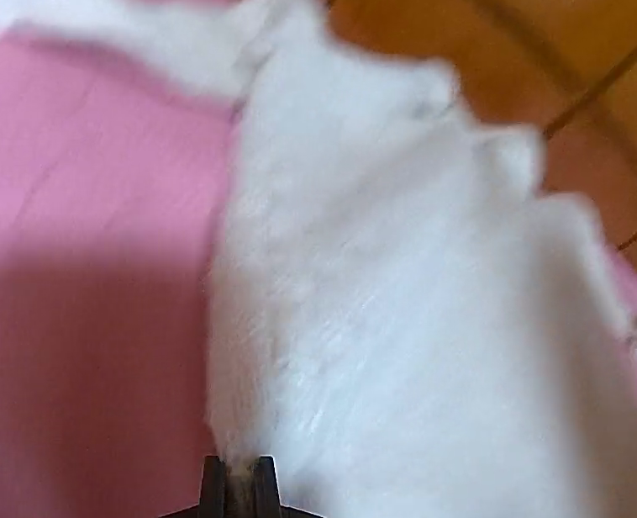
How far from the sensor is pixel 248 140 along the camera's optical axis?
9.29 inches

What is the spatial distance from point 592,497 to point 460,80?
0.476m

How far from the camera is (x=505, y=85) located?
584mm

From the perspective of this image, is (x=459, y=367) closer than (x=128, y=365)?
No

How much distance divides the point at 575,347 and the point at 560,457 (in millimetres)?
101

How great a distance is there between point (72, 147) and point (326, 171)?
0.118 m

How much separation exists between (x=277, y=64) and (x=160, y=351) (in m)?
0.199

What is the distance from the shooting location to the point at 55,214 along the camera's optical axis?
0.169 metres

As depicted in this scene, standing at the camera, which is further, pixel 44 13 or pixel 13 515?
pixel 44 13

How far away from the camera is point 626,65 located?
560 mm

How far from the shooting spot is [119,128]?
0.219m

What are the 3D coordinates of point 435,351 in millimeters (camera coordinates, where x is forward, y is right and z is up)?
(221, 52, -39)

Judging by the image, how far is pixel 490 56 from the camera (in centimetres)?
55.4

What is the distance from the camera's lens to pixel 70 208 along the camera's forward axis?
0.576 feet

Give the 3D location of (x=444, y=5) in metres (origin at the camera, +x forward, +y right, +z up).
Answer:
(0.503, 0.144, 0.277)

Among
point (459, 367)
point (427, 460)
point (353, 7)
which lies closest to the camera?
point (427, 460)

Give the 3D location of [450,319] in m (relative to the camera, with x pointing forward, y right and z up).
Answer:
(0.240, 0.064, -0.027)

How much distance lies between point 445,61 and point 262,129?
39.5cm

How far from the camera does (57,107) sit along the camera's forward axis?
202mm

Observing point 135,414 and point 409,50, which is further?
point 409,50

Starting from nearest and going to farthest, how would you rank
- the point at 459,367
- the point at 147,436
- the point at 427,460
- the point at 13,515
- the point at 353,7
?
the point at 13,515
the point at 147,436
the point at 427,460
the point at 459,367
the point at 353,7

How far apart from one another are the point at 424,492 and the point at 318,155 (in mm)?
164

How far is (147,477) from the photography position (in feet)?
0.448
